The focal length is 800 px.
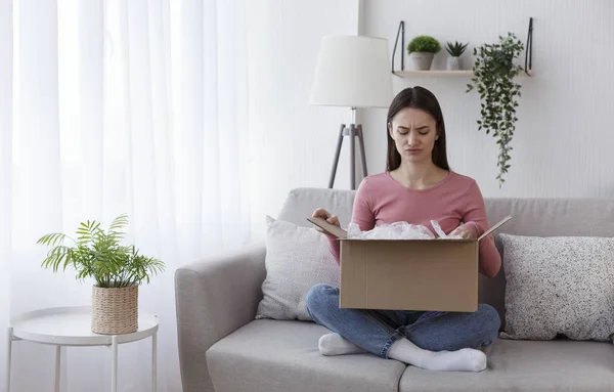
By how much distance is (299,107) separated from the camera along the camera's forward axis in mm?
3738

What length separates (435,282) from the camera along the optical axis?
6.43 ft

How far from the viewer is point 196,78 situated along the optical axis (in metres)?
3.22

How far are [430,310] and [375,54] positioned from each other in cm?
140

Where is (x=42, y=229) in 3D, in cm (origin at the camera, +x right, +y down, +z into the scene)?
(-78, 10, 236)

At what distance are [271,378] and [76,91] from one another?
1097 mm

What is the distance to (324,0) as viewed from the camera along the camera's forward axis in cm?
367

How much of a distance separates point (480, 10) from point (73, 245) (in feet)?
6.74

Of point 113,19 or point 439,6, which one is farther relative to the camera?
point 439,6

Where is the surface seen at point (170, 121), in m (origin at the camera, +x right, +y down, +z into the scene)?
(-0.52, -0.28, 3.04)

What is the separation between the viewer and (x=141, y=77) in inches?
110

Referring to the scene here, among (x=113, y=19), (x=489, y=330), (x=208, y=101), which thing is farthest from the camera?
(x=208, y=101)

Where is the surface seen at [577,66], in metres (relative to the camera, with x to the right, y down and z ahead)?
(1.16, -0.56, 3.42)

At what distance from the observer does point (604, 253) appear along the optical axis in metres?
2.32

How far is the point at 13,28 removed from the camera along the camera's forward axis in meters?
2.26

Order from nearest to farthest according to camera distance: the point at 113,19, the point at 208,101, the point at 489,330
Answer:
1. the point at 489,330
2. the point at 113,19
3. the point at 208,101

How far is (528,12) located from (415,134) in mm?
1412

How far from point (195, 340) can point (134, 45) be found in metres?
1.10

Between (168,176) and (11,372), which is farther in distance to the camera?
(168,176)

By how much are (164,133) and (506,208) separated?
1.26 m

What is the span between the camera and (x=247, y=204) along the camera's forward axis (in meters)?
3.73

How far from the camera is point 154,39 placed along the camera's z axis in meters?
2.90

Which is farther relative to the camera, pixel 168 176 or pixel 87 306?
pixel 168 176
